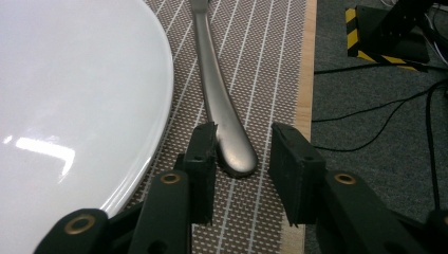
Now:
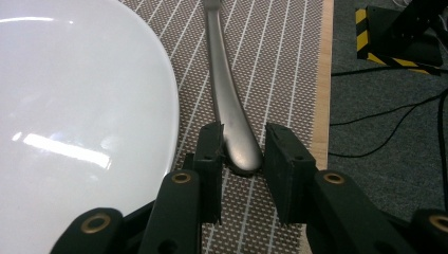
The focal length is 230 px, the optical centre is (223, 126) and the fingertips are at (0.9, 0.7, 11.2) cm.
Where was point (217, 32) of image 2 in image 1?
[206, 34]
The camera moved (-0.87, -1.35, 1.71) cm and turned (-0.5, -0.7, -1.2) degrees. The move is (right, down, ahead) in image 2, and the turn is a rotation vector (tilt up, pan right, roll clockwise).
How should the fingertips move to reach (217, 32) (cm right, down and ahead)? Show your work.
Same point in image 1: (206, 34)
Lens distortion: small
With the camera's turn undone = (206, 34) rotated by (0.5, 0.7, 1.2) degrees = (211, 31)
Shift in x = 211 − 217 = -6 px, too small to triangulate
Depth ≈ 14.9 cm
Right of the camera = (x − centre x) × depth / focal length = (217 − 223) × 14.9 / 230 = -0.4 cm
Down from the camera = (y − centre y) × depth / focal length = (32 − 126) × 14.9 / 230 = -6.1 cm
Offset = (right, down, depth) − fingertips = (-0.4, -6.1, 14.9) − (0.9, 0.7, 11.2) = (-1.3, -6.8, 3.7) cm
Between the fingers? no
